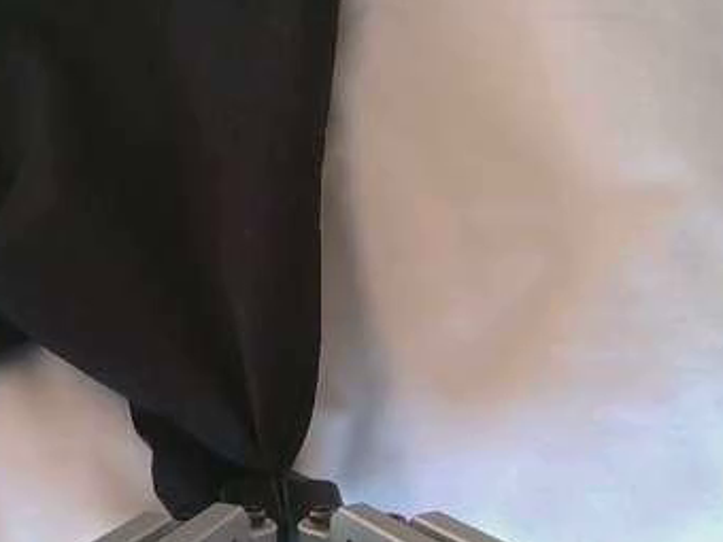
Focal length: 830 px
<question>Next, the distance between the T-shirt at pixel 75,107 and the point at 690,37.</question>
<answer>19.8 centimeters</answer>
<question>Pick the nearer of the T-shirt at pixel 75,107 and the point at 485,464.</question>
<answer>the point at 485,464</answer>
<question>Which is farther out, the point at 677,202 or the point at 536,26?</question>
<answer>the point at 536,26</answer>
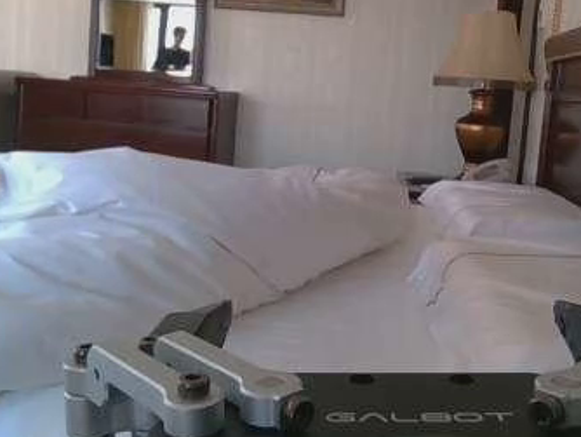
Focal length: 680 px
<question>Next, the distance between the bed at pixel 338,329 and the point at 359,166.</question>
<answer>321.9 centimeters</answer>
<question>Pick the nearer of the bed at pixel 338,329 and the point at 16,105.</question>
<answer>the bed at pixel 338,329</answer>
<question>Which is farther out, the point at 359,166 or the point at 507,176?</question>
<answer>the point at 359,166</answer>
